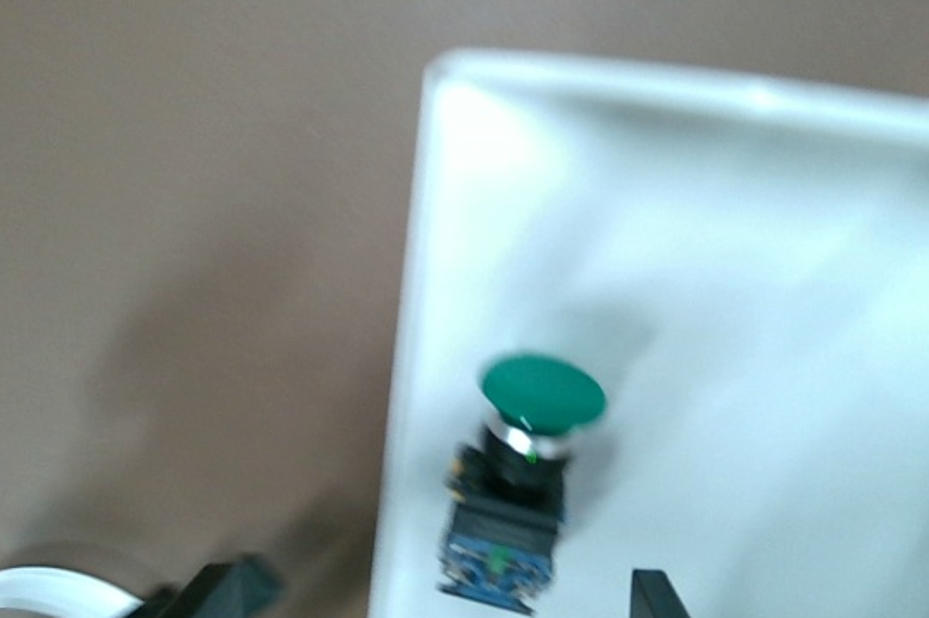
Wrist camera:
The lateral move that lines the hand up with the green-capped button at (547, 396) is three centimetres right.
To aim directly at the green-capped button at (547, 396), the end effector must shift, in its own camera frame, up.
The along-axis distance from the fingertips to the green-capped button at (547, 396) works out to six centimetres.
